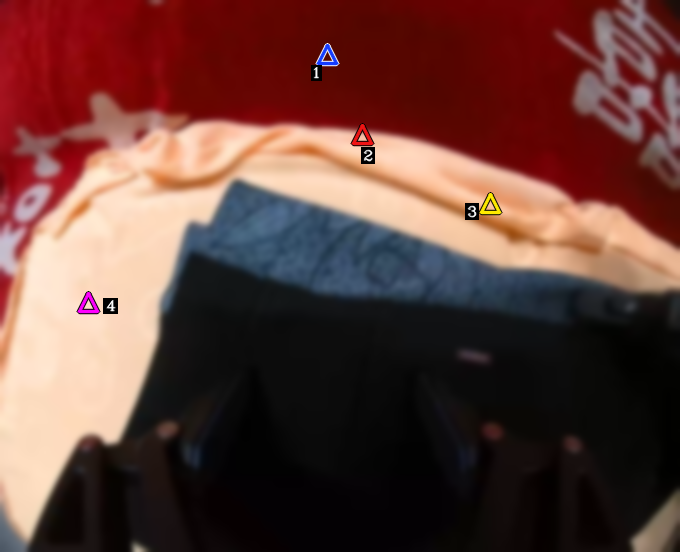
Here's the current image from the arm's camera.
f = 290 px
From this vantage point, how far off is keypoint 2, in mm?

181 mm

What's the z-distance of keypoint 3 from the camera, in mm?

180 mm

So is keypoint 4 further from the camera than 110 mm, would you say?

yes

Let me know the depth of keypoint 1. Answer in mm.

147 mm

